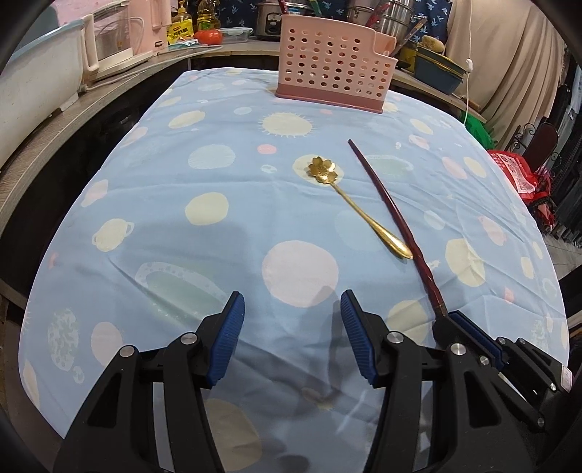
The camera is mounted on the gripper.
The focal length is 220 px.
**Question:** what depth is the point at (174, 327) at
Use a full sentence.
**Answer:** The distance between the camera and the point at (174, 327) comes out to 11.0 cm.

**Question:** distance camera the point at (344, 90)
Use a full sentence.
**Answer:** The estimated depth of the point at (344, 90) from the camera is 29.3 cm.

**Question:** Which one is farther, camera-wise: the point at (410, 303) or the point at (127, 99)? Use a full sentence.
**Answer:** Of the two, the point at (410, 303) and the point at (127, 99), the farther is the point at (127, 99).

